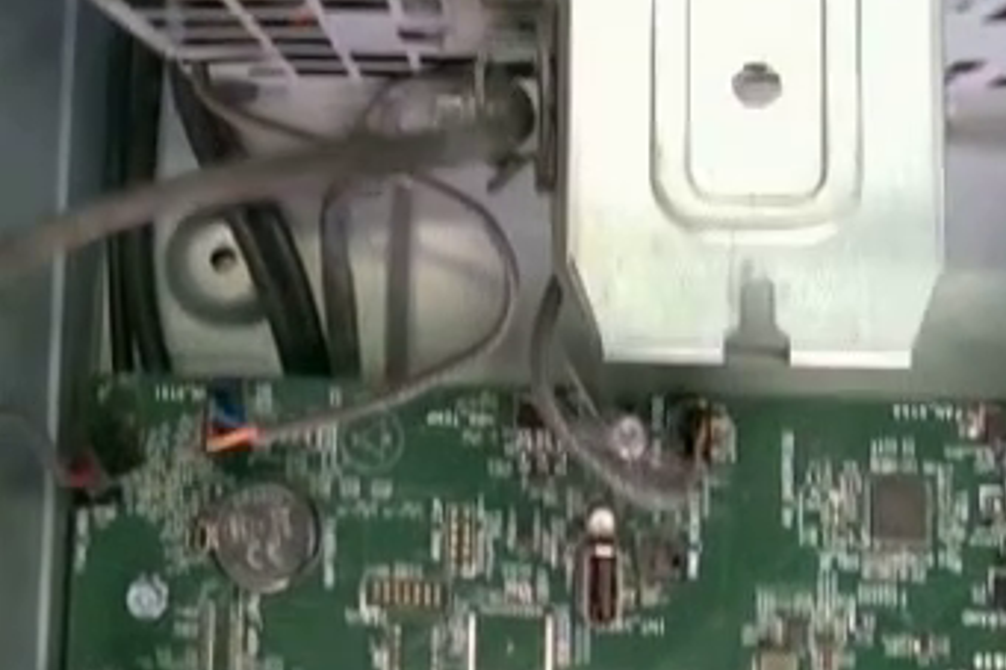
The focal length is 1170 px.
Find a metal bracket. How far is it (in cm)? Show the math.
Pixel: (750, 54)
Edge pixels: (567, 36), (936, 36)
Apparent span = 936 - 567 = 369 px
Physical span ~ 4.7 cm
Distance from the camera = focal length * physical span / apparent span = 1170 * 4.7 / 369 = 14.9 cm
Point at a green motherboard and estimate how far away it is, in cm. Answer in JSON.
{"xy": [901, 644], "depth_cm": 22.2}
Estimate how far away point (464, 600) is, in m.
0.23
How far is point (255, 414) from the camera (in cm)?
23.3
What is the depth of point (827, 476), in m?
0.23
